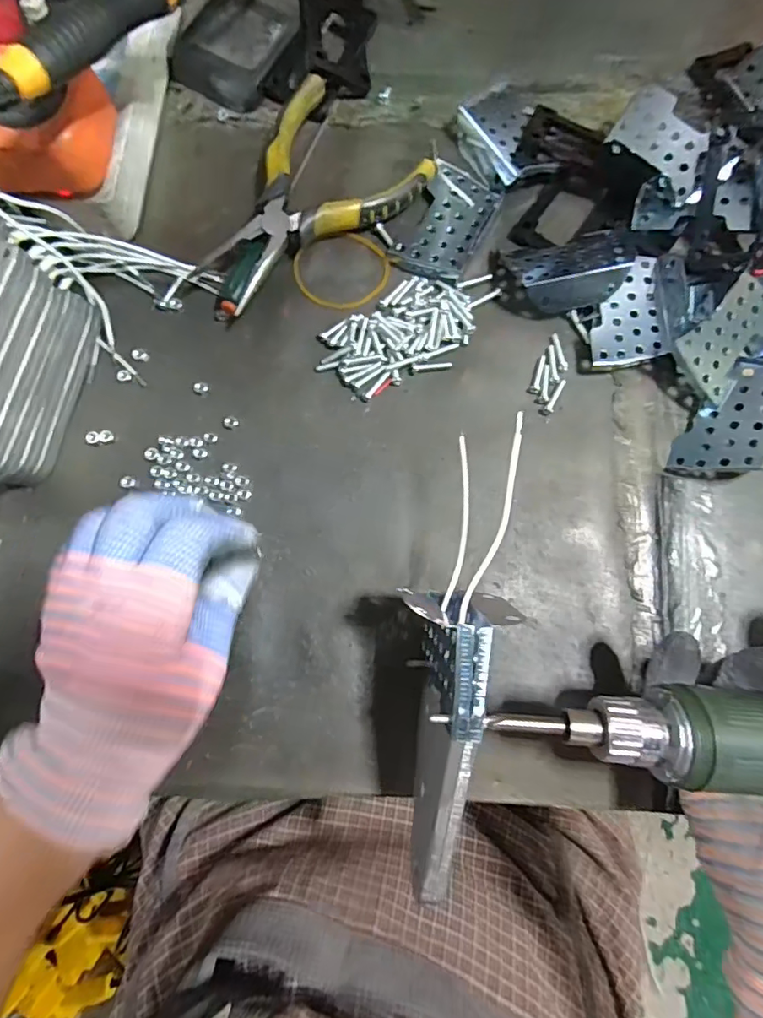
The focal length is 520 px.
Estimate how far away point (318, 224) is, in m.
0.297
